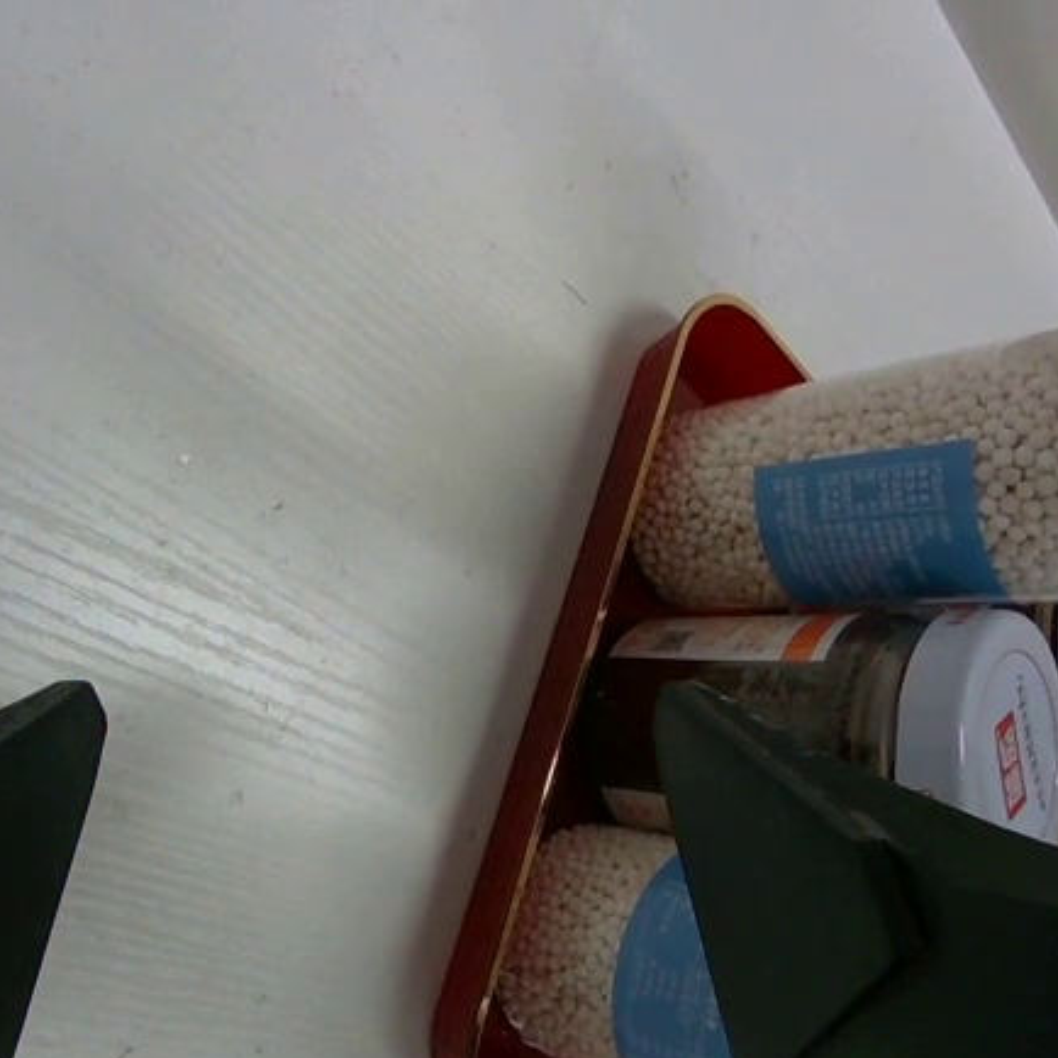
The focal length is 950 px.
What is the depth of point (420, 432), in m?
0.227
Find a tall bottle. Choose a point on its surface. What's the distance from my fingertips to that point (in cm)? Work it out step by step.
Where the fingertips would meet: pixel (373, 704), depth ≈ 14.9 cm
Tall bottle: pixel (910, 488), depth ≈ 20.1 cm
Ahead = object depth − fingertip depth = 20.1 − 14.9 = 5.2 cm
Right of the fingertips ≈ 11.3 cm
Down from the fingertips ≈ -4.0 cm
Distance = √(ahead² + right² + down²) = √(5.2² + 11.3² + (-4.0)²) = 13.1 cm
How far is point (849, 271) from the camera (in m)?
0.362
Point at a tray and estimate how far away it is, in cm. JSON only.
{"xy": [581, 708], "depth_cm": 24.6}
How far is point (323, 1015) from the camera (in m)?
0.204
